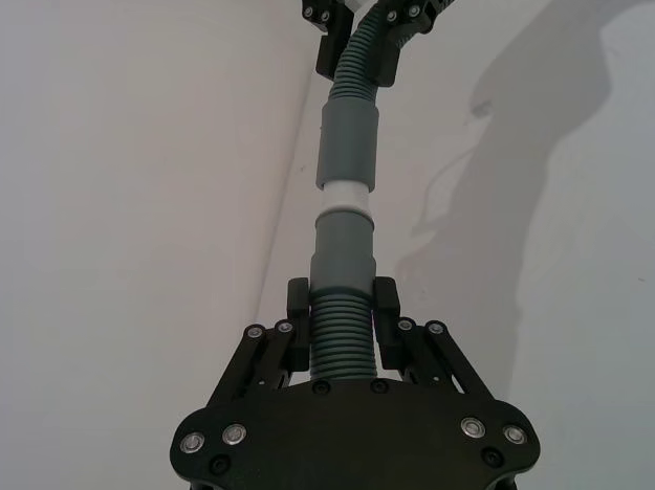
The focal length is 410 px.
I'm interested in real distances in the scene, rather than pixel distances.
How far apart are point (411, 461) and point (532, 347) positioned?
0.161m

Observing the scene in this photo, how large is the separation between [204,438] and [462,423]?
6.2 cm

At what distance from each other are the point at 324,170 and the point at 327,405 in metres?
0.102

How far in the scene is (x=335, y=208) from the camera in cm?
16.8

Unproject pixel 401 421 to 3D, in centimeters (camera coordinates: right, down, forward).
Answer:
(1.8, 4.3, 10.0)

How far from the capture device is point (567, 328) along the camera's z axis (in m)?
0.214

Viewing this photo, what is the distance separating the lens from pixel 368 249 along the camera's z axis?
16.2 centimetres

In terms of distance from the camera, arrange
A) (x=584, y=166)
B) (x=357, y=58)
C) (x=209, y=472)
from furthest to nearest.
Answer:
(x=584, y=166)
(x=357, y=58)
(x=209, y=472)

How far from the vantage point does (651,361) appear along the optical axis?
0.181 m

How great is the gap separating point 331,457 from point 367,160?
0.121 m

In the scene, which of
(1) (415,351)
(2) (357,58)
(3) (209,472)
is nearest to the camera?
(3) (209,472)

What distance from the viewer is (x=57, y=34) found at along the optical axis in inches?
19.52

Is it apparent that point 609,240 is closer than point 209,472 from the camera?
No

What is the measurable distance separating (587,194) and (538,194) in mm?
31

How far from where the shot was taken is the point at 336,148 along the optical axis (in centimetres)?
17.7

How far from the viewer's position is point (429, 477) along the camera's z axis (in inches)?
3.38

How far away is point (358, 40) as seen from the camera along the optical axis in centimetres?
18.6

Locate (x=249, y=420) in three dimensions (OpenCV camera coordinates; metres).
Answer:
(-0.020, 0.044, 0.104)

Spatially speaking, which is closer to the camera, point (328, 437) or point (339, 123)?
point (328, 437)

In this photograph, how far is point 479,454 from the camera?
0.090 meters

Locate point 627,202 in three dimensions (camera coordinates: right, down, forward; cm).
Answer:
(16.7, -2.4, 22.8)

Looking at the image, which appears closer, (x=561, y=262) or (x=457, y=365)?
(x=457, y=365)
